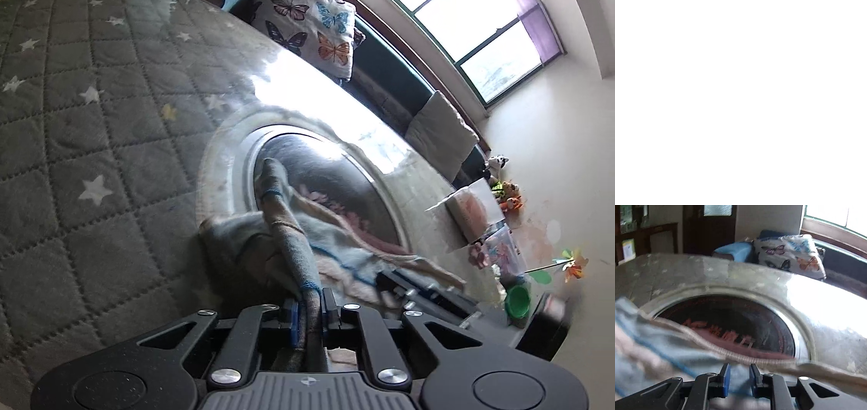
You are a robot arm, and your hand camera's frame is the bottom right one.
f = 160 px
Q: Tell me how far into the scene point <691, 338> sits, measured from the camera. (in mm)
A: The distance from the camera to point <691, 338> is 175 millimetres.
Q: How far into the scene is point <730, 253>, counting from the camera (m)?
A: Seen from the camera, point <730, 253> lies at a depth of 1.188 metres.
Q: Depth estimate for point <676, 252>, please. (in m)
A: The distance between the lens and point <676, 252> is 2.311 metres.
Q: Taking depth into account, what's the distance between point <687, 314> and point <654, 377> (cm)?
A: The vector from point <687, 314> to point <654, 377> has a length of 14.0 centimetres.
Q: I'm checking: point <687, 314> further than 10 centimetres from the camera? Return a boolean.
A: True
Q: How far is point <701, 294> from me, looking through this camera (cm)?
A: Point <701, 294> sits 31.9 centimetres from the camera.
